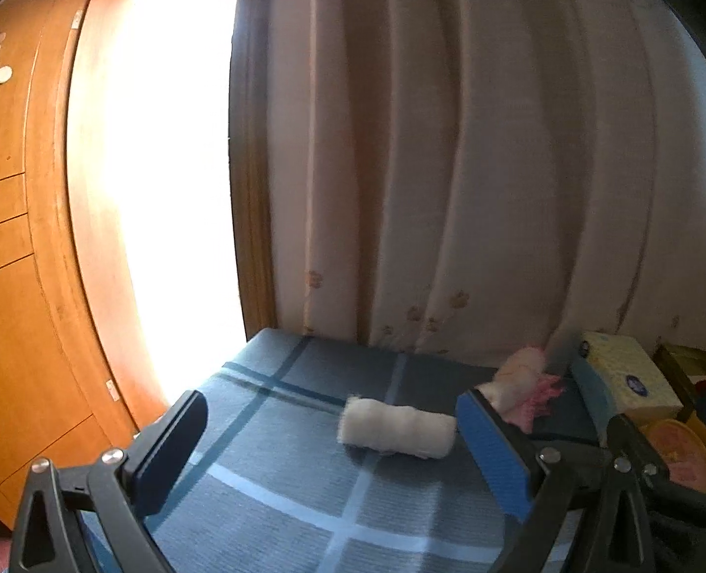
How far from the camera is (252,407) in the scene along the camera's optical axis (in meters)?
0.222

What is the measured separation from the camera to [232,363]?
27.6 centimetres

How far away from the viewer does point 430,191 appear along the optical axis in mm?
228

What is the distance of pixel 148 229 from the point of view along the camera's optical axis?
0.827m

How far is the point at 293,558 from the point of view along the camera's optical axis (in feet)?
0.356

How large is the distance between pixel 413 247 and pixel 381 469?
17.8cm

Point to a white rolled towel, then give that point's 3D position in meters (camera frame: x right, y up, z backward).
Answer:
[397, 429], at (0.030, -0.093, -0.181)

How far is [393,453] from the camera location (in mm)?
185

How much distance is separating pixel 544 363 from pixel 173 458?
0.264 meters

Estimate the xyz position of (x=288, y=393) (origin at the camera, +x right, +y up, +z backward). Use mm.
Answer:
(-54, -92, -242)

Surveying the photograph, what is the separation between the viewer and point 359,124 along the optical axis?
0.749 ft

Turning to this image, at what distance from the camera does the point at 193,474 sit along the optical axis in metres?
0.151

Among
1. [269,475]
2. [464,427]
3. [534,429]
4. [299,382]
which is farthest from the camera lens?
[299,382]

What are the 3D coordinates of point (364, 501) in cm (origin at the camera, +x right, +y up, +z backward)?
(0.9, -13.0, -14.9)

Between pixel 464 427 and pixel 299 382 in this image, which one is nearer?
pixel 464 427

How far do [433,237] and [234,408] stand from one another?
218 mm

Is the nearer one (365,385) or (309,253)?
(365,385)

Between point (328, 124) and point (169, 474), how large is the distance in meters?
0.247

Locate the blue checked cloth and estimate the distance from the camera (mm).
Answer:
(290,521), 132 mm

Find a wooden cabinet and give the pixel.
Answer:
[1,290]
